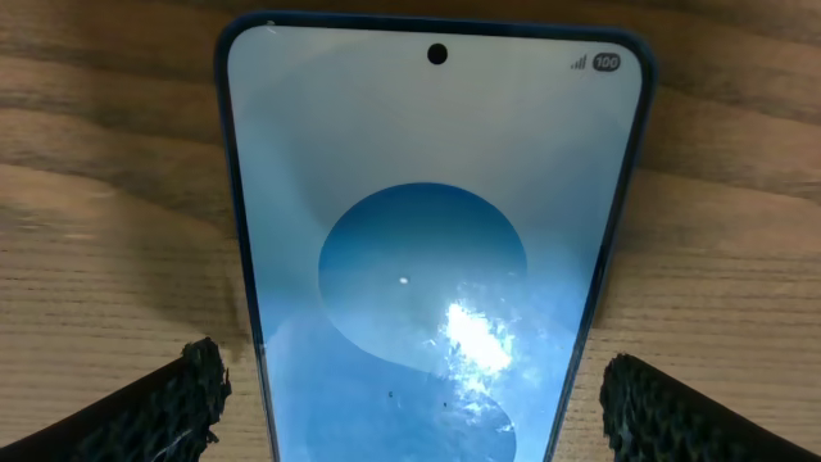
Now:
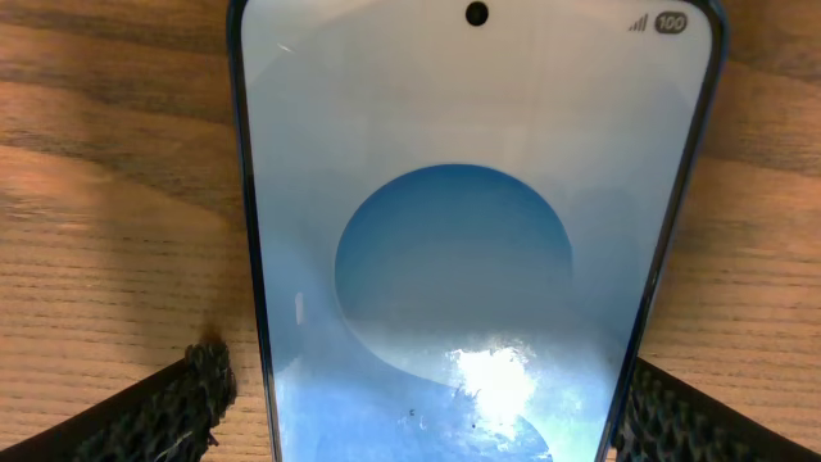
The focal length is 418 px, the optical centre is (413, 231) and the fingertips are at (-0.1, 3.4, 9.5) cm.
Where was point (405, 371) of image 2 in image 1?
[384, 359]
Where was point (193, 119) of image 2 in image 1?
[186, 141]
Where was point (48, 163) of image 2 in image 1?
[53, 181]
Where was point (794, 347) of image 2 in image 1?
[724, 330]
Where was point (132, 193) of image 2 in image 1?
[132, 206]
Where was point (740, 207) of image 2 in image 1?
[676, 213]
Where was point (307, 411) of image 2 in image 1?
[298, 393]
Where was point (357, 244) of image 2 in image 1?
[338, 250]
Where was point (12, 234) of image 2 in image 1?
[22, 243]
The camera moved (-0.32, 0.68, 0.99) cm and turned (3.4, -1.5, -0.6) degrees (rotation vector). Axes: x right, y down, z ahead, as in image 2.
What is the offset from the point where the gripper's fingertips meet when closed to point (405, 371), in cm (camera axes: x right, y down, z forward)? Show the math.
In image 1: (384, 359)
Lens distortion: small
Corrected for the turn = (384, 359) rotated by (-3.4, 1.5, 0.6) degrees = (393, 386)
Shift in y = 386 - 371 = 15 px
Pixels from centre = 386 - 231 = 155 px
Depth = (focal length · move down - pixels from centre · move ahead) / shift = (418 · 0.68 - 155 · 0.99) / 15 = (284.24 - 153.45) / 15 = 130.79 / 15 = 8.7 cm
Right of the camera = (x - centre x) · depth / focal length = (405 - 413) · 8.7 / 418 = -0.2 cm
Down from the camera = (y - centre y) · depth / focal length = (371 - 231) · 8.7 / 418 = 2.9 cm
From the fingertips = (right, down, depth) - fingertips = (-0.2, 2.9, 8.7) - (-0.1, 3.4, 9.5) = (-0.1, -0.5, -0.8) cm
Is that point where the fingertips would close? yes
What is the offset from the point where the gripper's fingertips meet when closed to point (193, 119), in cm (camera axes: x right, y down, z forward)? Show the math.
In image 1: (186, 141)
Lens distortion: small
Corrected for the turn = (186, 141) rotated by (-3.4, 1.5, 0.6) degrees = (203, 165)
Shift in y = 165 - 119 = 46 px
Pixels from centre = 165 - 231 = -66 px
Depth = (focal length · move down - pixels from centre · move ahead) / shift = (418 · 0.68 - (-66) · 0.99) / 46 = (284.24 - (-65.34)) / 46 = 349.58 / 46 = 7.6 cm
Right of the camera = (x - centre x) · depth / focal length = (193 - 413) · 7.6 / 418 = -4.0 cm
Down from the camera = (y - centre y) · depth / focal length = (119 - 231) · 7.6 / 418 = -2.0 cm
From the fingertips = (right, down, depth) - fingertips = (-4.0, -2.0, 7.6) - (-0.1, 3.4, 9.5) = (-3.9, -5.4, -1.9) cm
Is that point where the fingertips would close? no
